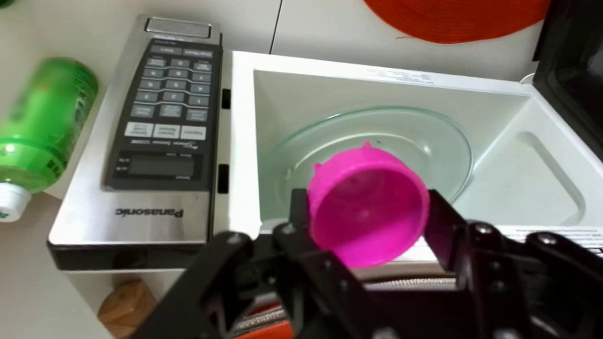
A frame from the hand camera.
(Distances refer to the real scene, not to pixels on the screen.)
Going straight from the point at (217, 300) to the point at (517, 244) covers 4.2 in.
Comparing the point at (502, 147) and the point at (517, 244), the more distant object is the point at (502, 147).
The z-distance from the camera to the point at (246, 25) is 16.5 in.
